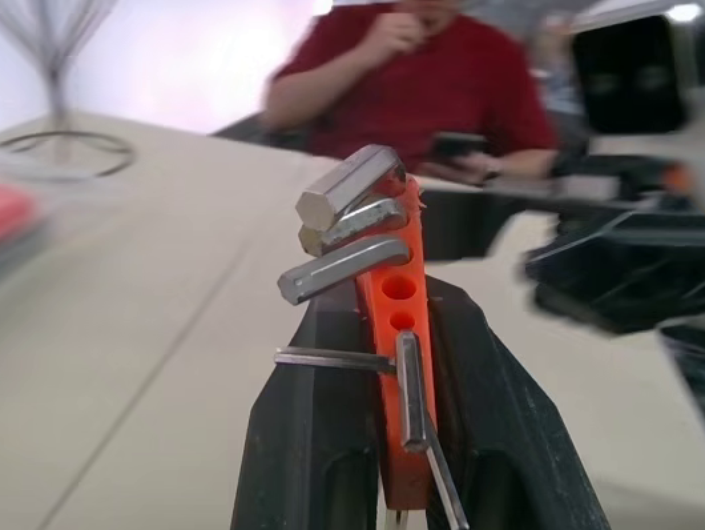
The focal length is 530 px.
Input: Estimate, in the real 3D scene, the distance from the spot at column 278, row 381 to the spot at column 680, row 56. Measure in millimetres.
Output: 164 mm
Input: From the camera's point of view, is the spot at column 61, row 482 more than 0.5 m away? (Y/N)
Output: N
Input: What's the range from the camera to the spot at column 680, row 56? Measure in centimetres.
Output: 16.0 cm
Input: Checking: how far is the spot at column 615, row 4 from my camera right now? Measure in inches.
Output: 6.6 in
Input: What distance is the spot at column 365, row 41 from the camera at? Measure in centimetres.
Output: 87.3 cm
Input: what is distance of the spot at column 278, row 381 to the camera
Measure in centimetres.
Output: 6.8 cm
